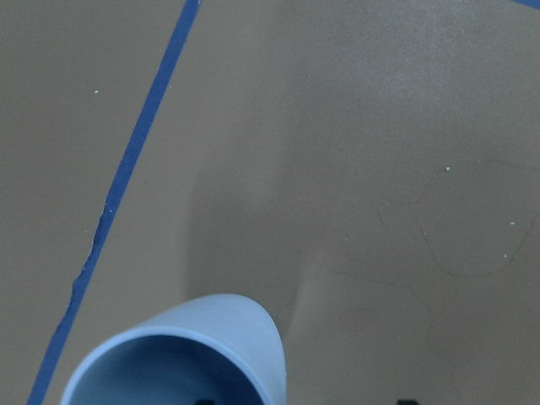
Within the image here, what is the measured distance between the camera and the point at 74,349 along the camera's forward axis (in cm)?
25.2

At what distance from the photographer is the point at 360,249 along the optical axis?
23.2cm

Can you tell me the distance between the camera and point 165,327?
14.8 cm

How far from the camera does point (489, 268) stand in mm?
223

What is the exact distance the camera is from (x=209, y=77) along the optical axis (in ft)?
0.80

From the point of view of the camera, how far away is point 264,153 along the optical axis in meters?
0.24

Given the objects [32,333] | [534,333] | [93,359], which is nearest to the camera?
[93,359]

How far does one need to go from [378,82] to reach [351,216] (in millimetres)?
81

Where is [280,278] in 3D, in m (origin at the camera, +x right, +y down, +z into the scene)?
(0.006, 0.047, 0.237)

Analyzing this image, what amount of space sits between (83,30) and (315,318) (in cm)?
23.6

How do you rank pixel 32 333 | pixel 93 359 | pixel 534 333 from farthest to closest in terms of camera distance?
pixel 32 333 → pixel 534 333 → pixel 93 359

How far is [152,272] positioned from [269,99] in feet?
0.43

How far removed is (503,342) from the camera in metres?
0.22

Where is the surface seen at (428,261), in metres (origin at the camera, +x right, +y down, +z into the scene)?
(0.092, 0.036, 0.227)

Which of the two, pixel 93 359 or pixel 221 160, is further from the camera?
pixel 221 160

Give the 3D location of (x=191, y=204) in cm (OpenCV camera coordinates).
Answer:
(-5.0, 0.2, 24.4)

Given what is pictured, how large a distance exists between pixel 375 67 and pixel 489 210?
10.6cm

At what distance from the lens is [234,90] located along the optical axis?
0.24 m

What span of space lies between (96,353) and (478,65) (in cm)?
24.6

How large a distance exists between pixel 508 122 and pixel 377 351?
0.501ft

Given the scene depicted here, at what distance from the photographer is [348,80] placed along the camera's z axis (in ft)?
0.77

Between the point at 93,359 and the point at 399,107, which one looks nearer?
the point at 93,359

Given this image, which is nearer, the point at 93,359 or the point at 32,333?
the point at 93,359
